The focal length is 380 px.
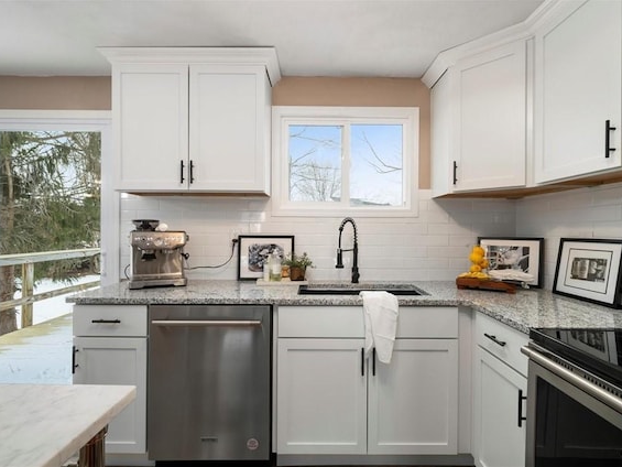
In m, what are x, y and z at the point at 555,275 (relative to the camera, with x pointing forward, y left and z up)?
(2.04, -1.32, -0.23)

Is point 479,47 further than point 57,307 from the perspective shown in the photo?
No

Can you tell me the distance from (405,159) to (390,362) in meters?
1.41

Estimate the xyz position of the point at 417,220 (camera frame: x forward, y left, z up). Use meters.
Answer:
(2.63, -0.74, 0.09)

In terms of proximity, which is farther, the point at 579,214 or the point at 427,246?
the point at 427,246

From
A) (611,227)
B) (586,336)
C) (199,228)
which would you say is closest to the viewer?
(586,336)

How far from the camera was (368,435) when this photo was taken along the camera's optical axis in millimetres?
1951

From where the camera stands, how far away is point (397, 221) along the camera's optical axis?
2636 millimetres

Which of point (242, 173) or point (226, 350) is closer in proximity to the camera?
point (226, 350)

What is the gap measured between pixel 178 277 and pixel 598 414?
2.05 m

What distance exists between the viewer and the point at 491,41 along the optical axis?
6.74 feet

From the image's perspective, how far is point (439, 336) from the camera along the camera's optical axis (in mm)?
1932

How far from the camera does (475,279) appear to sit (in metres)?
2.17

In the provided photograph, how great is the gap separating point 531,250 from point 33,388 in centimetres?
242

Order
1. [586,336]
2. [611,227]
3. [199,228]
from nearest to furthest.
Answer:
[586,336] < [611,227] < [199,228]

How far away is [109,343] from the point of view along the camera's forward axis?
1.96m

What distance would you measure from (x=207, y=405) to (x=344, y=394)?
0.70 metres

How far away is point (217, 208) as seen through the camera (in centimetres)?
262

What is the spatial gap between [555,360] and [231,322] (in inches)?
54.4

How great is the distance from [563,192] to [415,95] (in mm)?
1118

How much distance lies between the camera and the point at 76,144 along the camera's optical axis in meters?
2.68

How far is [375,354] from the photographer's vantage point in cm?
193

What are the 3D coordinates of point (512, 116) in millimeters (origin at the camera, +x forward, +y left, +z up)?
(2000, -1067, 621)
